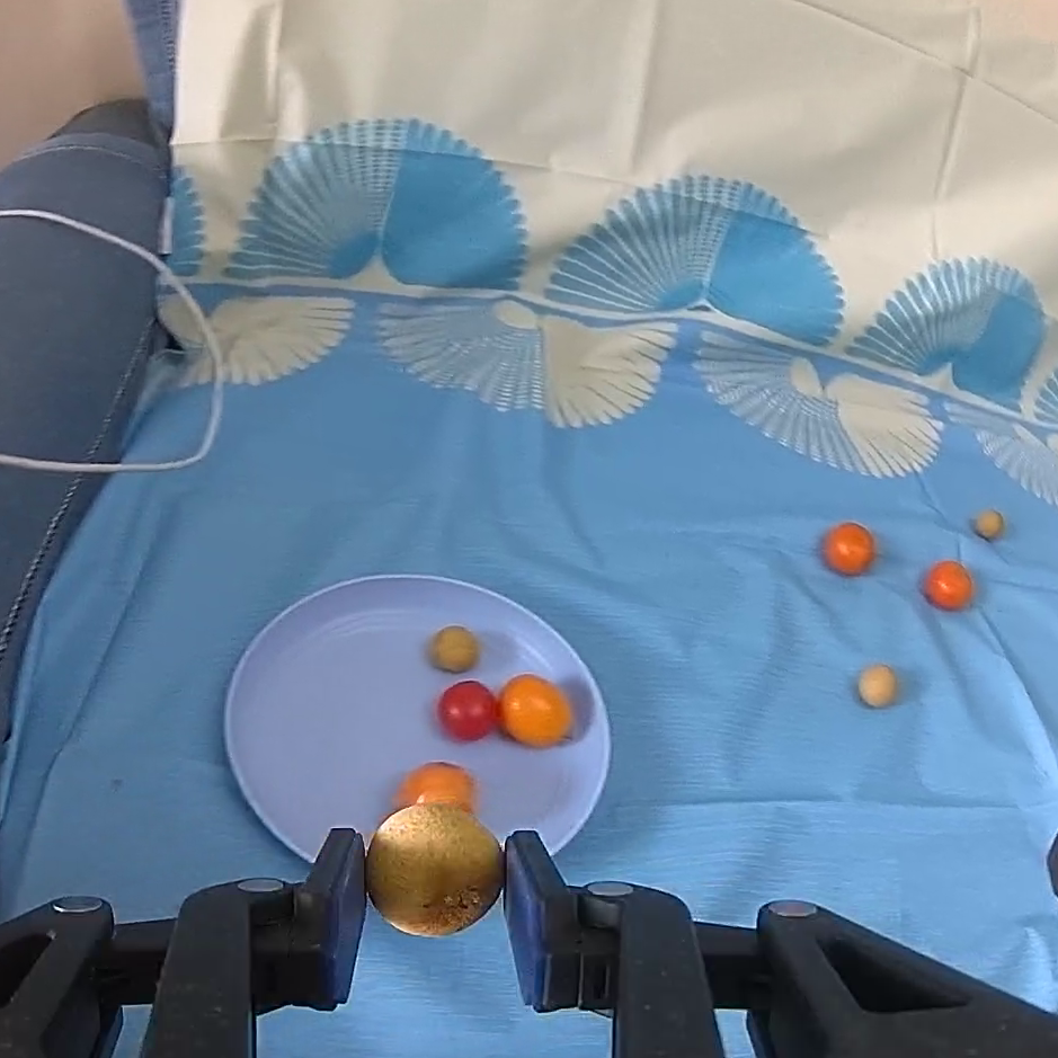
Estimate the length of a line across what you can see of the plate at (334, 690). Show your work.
True span ≈ 20.1 cm
Opposite edges: (224, 722), (604, 709)
Span in the image = √((604 - 224)² + (722 - 709)²) = 380 px
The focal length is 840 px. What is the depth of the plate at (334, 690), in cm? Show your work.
Distance = focal length · true span / span in the image = 840 · 20.1 / 380 = 44.4 cm
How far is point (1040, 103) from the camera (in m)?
0.542
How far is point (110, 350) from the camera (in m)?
0.547
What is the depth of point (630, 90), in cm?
59.0
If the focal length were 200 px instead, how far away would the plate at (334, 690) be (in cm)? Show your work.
Distance = focal length · true span / span in the image = 200 · 20.1 / 380 = 10.6 cm
